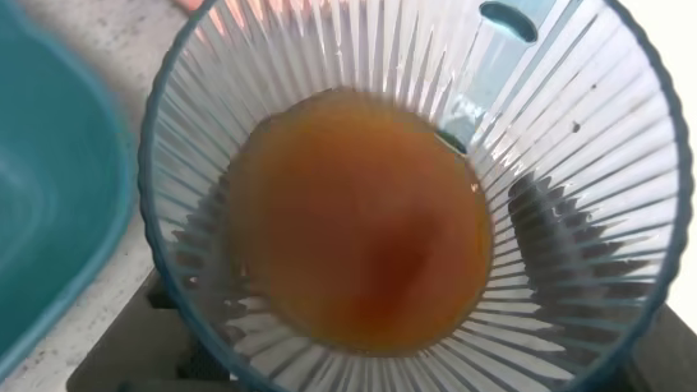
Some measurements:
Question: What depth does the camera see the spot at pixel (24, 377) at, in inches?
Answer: Depth: 7.5in.

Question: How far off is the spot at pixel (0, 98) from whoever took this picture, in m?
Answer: About 0.185m.

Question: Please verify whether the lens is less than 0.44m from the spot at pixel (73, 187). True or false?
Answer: True.

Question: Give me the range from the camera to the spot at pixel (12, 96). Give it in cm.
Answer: 18.1cm from the camera.

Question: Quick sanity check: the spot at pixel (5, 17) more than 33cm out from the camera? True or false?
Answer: False.

